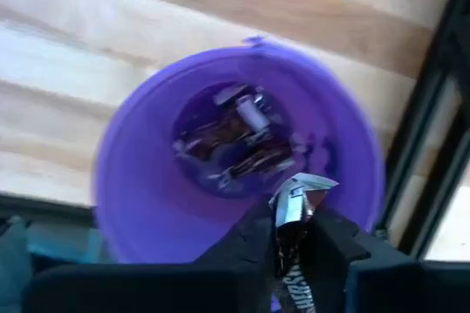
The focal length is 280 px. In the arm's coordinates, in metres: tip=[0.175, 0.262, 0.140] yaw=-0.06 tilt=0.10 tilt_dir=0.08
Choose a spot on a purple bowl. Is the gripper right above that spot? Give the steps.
Purple bowl: pixel (239, 156)
Spot straight below the gripper: (260, 128)
Offset right in the image ≈ -0.018 m
Offset up in the image ≈ -0.023 m
Image right, in the arm's axes = (cos(yaw), sin(yaw)) = (cos(-0.06), sin(-0.06)) = (0.998, -0.060)
Image up, in the arm's axes = (-sin(yaw), cos(yaw)) = (0.060, 0.998)
Move = offset right × image right + offset up × image up = -0.018 × (0.998, -0.060) + (-0.023) × (0.060, 0.998) = (-0.019, -0.022) m
Target = tip + move = (0.175, 0.262) + (-0.019, -0.022) = (0.156, 0.240) m
Distance to move = √((-0.019)² + (-0.022)²) = 0.029 m
Lined up (within 0.02 m)? 0.029 ≥ 0.02, so no
